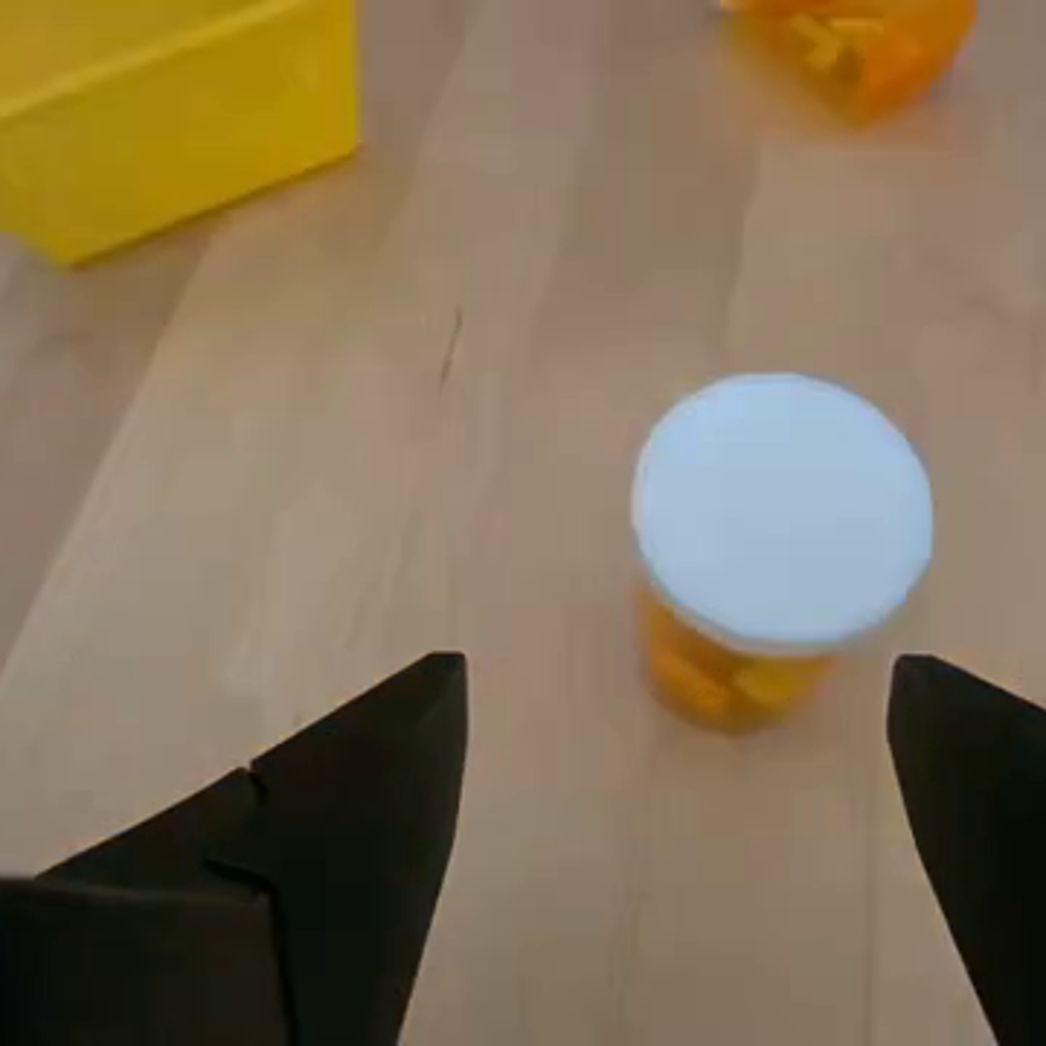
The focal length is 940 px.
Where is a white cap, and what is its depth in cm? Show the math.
Position in the image: (780, 477)
Edges: (634, 514), (931, 514)
Size in pixels = 931 − 634 = 297 px
Actual size ≈ 4.5 cm
Depth = focal length × actual size ÷ size in pixels = 940 × 4.5 ÷ 297 = 14.2 cm
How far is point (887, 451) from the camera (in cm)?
14.8
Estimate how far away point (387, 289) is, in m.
0.247
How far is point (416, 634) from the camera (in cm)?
20.5
